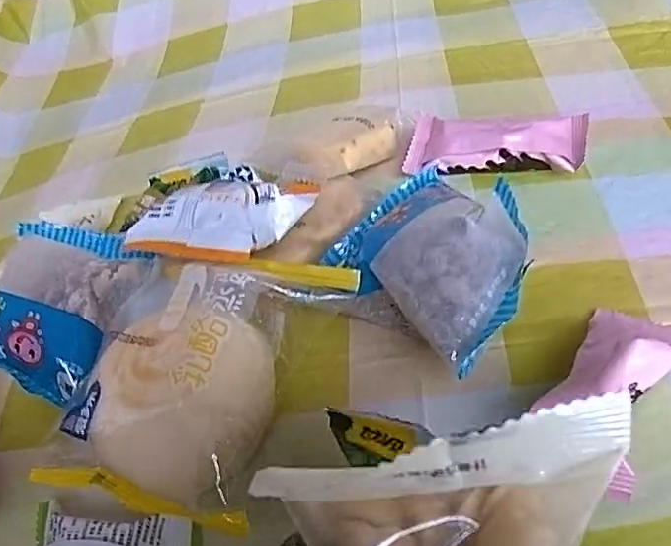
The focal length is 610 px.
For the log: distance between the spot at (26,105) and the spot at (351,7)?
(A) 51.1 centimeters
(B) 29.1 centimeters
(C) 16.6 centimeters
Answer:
(B) 29.1 centimeters
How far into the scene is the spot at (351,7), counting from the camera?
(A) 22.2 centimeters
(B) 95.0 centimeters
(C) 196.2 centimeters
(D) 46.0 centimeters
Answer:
(D) 46.0 centimeters
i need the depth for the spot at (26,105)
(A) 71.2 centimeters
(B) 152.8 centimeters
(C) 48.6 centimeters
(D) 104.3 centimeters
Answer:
(C) 48.6 centimeters
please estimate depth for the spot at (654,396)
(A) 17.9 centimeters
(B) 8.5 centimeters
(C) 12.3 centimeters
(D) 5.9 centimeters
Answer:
(A) 17.9 centimeters
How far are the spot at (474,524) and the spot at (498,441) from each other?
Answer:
1.4 centimeters
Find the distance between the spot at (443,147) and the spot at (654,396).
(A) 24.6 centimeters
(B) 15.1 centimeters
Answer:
(B) 15.1 centimeters
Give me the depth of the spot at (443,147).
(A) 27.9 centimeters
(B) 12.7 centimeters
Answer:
(A) 27.9 centimeters
